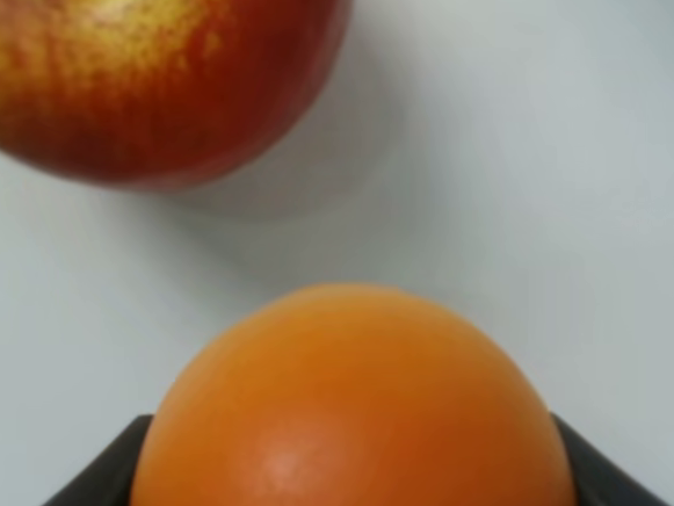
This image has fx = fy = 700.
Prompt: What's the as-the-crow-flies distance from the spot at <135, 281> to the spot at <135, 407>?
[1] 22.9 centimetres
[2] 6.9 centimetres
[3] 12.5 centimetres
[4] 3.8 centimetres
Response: 4

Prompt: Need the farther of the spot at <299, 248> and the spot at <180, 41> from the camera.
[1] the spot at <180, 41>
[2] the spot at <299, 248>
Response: 2

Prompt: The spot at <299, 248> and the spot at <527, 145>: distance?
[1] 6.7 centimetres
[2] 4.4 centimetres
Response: 1

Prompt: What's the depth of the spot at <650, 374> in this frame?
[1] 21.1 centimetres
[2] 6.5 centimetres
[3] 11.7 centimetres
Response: 1

